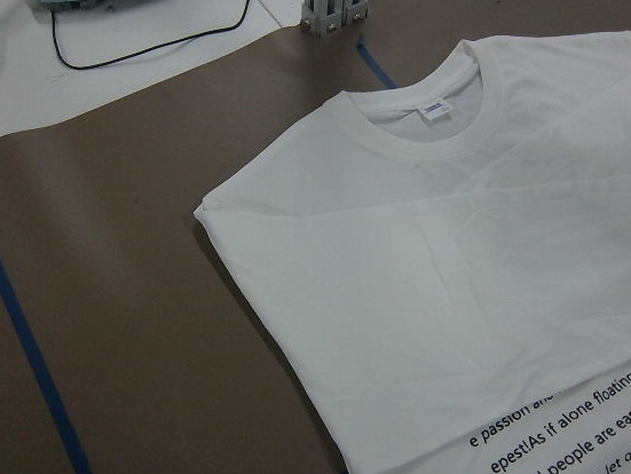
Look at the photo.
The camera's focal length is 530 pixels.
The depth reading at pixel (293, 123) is 0.517 meters.
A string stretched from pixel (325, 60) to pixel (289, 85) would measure 0.052 meters.
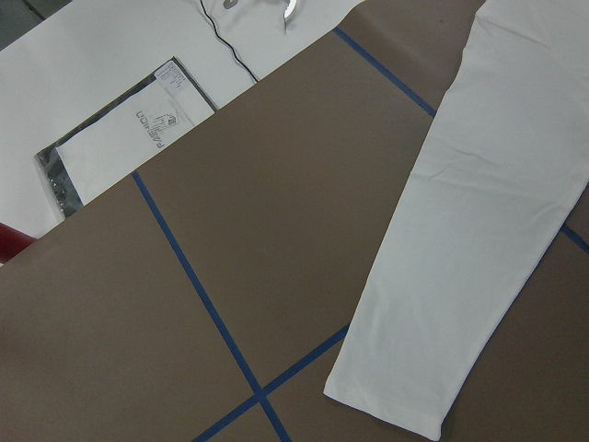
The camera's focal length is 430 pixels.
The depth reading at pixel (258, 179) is 0.623 meters.
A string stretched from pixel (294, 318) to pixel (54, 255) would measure 0.393 meters.
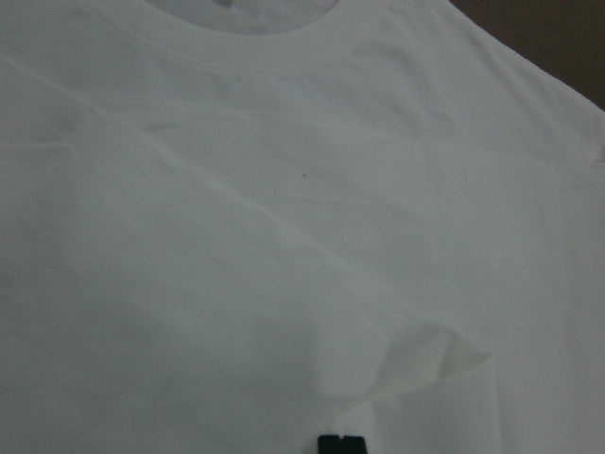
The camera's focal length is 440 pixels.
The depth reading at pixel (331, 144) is 0.217 meters.
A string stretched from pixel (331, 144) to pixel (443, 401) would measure 0.128 meters.
